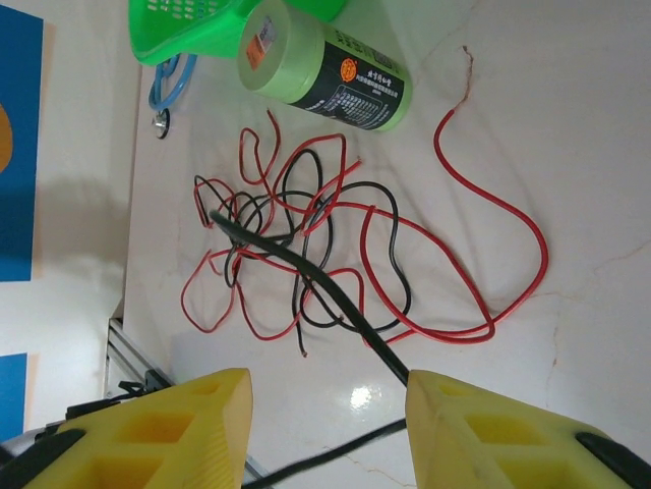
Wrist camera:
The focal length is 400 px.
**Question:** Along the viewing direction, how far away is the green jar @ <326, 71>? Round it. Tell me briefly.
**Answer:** That's 22 centimetres.

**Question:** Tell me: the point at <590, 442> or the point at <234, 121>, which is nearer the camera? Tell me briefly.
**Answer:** Going with the point at <590, 442>.

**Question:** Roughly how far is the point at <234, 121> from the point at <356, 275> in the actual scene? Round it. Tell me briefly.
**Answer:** Just about 24 centimetres.

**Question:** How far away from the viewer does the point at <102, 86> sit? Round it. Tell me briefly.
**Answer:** It's 68 centimetres away.

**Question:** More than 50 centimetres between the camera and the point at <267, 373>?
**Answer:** nope

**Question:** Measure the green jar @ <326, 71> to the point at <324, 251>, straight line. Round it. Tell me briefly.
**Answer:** Best guess: 15 centimetres.

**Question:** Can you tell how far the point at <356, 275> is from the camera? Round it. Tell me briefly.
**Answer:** 30 centimetres or so.

